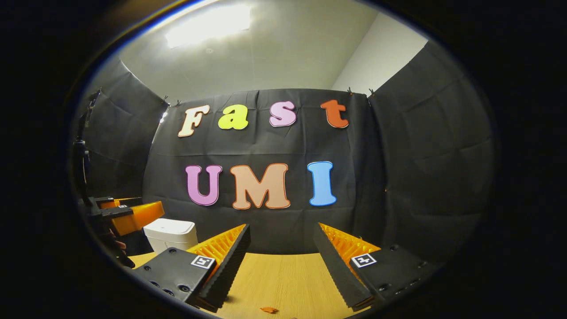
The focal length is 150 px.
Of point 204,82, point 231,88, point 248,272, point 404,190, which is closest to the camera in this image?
point 248,272

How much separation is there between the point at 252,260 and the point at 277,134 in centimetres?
90.3

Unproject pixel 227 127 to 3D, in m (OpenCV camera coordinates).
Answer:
(-0.389, -0.389, 0.991)

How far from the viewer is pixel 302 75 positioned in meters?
2.09

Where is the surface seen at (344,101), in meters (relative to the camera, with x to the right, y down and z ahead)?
(0.576, -0.731, 1.058)

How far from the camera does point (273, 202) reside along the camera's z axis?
0.82 m

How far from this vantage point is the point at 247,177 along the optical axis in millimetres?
859

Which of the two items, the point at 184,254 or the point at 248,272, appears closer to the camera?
the point at 184,254

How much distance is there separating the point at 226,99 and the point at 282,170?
963 mm

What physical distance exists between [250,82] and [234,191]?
241.5 cm

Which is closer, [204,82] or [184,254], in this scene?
[184,254]

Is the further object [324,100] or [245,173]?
[324,100]

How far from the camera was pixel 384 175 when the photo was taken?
854mm

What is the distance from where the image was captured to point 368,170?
2.806 feet

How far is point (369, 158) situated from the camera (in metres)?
0.88

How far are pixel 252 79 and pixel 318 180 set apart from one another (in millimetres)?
2438

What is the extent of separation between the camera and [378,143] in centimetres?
92.7

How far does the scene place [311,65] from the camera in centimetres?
183.4

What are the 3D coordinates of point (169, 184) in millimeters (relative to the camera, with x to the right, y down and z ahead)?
(-836, 93, 867)

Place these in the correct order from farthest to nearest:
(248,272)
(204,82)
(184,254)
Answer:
(204,82)
(248,272)
(184,254)

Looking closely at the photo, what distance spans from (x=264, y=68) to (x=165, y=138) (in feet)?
6.65

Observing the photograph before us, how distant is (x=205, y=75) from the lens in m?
1.74

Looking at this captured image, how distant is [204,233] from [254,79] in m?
2.71
